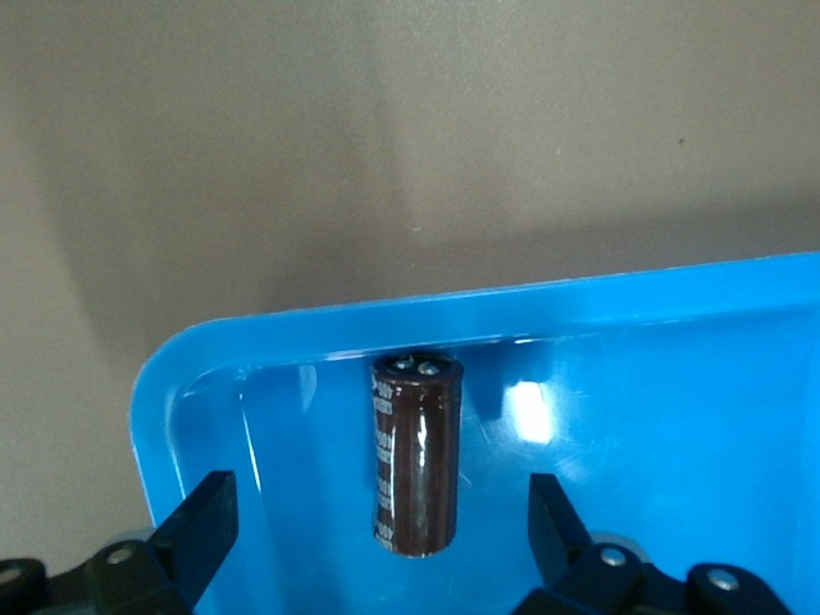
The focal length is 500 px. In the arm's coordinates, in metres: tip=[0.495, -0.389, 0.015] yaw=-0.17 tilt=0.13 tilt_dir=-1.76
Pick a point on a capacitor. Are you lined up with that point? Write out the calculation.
Capacitor: pixel (415, 455)
Spot straight below the gripper: (382, 500)
Gap right in the picture ≈ 0.011 m
Gap up in the picture ≈ 0.019 m
Picture right, in the arm's axes = (cos(yaw), sin(yaw)) = (cos(-0.17), sin(-0.17)) = (0.986, -0.169)
Picture up, in the arm's axes = (-sin(yaw), cos(yaw)) = (0.169, 0.986)
Move = gap right · picture right + gap up · picture up = 0.011 · (0.986, -0.169) + 0.019 · (0.169, 0.986) = (0.014, 0.017) m
New position = tip + move = (0.495, -0.389) + (0.014, 0.017) = (0.509, -0.372) m
Length of the move = √(0.014² + 0.017²) = 0.022 m
Lined up (within 0.02 m)? 0.022 ≥ 0.02, so no
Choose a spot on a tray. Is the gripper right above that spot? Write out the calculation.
Tray: pixel (718, 385)
Spot straight below the gripper: (382, 500)
Gap right in the picture ≈ 0.120 m
Gap up in the picture ≈ 0.030 m
Picture right, in the arm's axes = (cos(yaw), sin(yaw)) = (cos(-0.17), sin(-0.17)) = (0.986, -0.169)
Picture up, in the arm's axes = (-sin(yaw), cos(yaw)) = (0.169, 0.986)
Move = gap right · picture right + gap up · picture up = 0.120 · (0.986, -0.169) + 0.030 · (0.169, 0.986) = (0.123, 0.009) m
New position = tip + move = (0.495, -0.389) + (0.123, 0.009) = (0.618, -0.380) m
Length of the move = √(0.123² + 0.009²) = 0.123 m
Lined up (within 0.02 m)? 0.123 ≥ 0.02, so no
